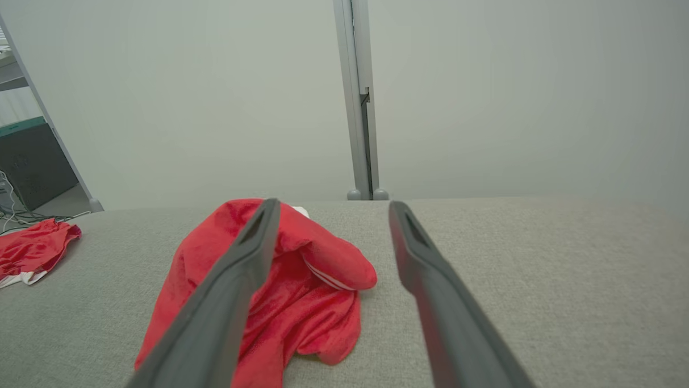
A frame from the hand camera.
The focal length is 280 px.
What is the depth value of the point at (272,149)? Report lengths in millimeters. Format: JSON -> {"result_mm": 733}
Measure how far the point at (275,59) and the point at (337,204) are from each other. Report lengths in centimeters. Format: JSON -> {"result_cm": 40}
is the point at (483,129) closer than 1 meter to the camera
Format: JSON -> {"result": true}
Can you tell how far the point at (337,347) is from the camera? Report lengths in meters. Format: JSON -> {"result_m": 0.21}
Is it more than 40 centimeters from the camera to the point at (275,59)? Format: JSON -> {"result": true}
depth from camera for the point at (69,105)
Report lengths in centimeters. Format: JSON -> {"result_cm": 79}
